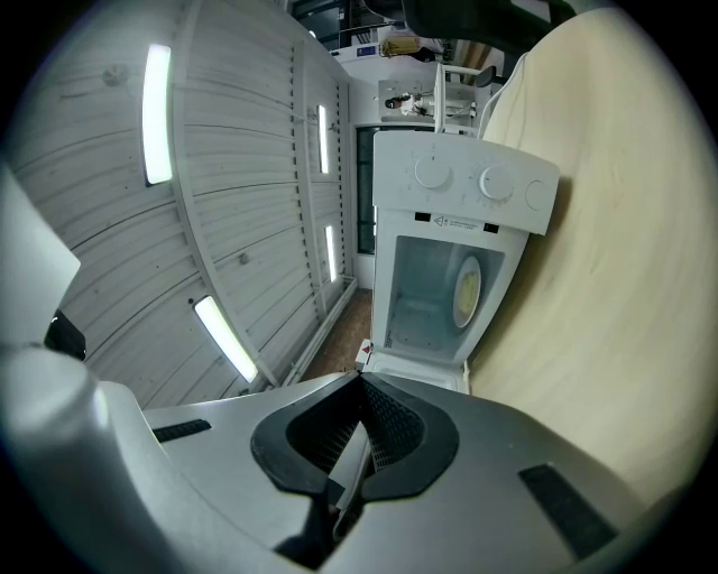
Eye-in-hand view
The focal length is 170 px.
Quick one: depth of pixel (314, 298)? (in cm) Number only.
347.6
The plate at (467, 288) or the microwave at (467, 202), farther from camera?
plate
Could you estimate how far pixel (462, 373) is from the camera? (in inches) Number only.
13.6
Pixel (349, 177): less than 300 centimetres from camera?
No
